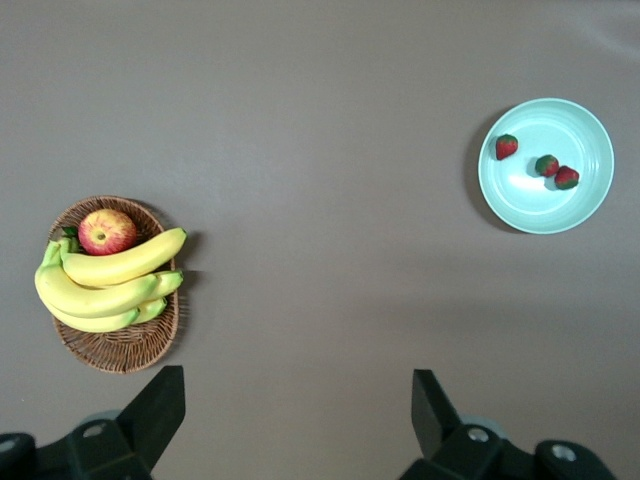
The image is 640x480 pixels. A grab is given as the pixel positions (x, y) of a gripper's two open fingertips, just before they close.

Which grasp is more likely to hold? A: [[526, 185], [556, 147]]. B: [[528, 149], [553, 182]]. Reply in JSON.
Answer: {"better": "A", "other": "finger_hits_object"}

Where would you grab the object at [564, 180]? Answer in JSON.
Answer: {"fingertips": [[541, 186], [563, 159]]}

